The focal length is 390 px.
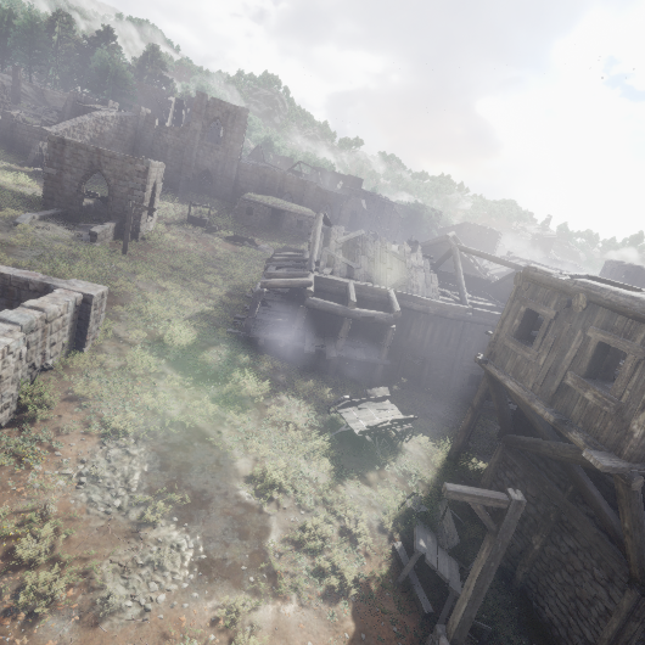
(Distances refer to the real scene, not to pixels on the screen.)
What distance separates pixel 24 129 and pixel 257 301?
35167mm

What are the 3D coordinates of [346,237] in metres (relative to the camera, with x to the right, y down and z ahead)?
(1.51, -5.24, 23.54)

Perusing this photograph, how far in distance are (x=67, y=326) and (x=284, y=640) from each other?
1136 centimetres

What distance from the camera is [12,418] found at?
11.3 meters

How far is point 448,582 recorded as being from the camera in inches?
394

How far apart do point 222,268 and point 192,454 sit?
65.5 feet

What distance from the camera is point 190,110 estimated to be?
64857mm

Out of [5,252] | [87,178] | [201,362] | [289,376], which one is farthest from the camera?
[87,178]

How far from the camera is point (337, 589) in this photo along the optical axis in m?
9.69

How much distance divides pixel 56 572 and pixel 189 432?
16.6ft

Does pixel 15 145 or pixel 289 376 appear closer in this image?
pixel 289 376

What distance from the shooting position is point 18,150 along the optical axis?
124 ft

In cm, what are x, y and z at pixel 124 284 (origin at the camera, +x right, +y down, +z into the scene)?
(-954, -193, 1943)

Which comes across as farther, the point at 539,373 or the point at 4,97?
the point at 4,97

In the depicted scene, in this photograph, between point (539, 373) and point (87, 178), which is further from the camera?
point (87, 178)

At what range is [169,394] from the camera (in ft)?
46.9

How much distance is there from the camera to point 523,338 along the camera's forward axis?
10.6 m

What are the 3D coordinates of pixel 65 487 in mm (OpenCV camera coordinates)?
(-6116, 3898, 9986)

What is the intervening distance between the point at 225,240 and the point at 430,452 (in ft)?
90.6

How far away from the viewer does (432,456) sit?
15.9 m

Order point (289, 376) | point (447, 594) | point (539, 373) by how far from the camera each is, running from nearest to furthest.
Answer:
1. point (539, 373)
2. point (447, 594)
3. point (289, 376)

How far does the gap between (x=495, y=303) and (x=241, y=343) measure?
57.2 feet

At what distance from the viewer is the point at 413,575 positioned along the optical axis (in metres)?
10.7
